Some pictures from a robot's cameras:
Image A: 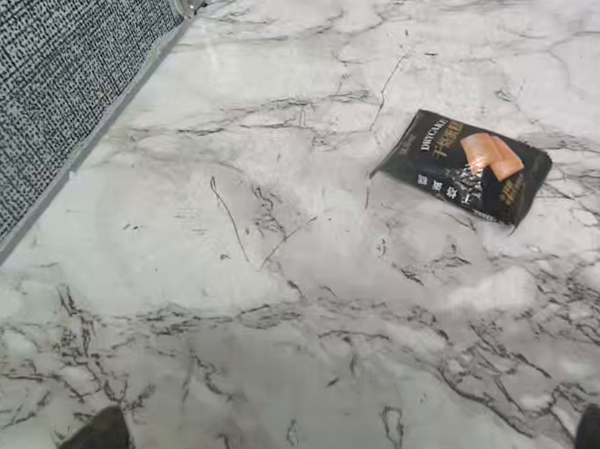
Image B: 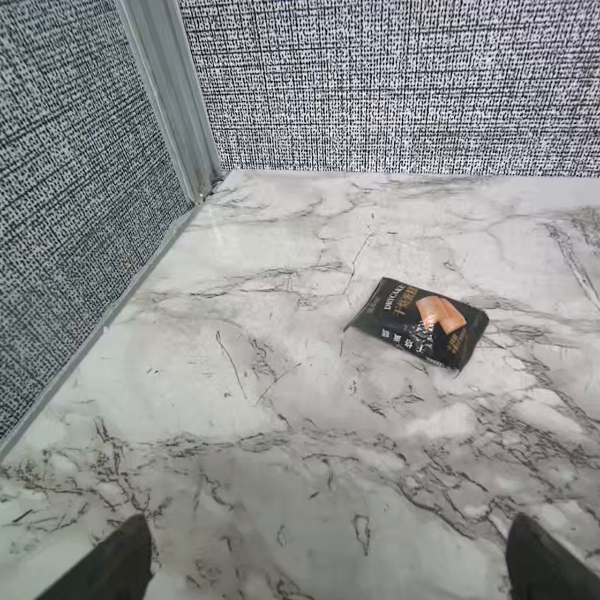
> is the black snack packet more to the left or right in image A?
Right
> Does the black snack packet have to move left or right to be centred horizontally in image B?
Left
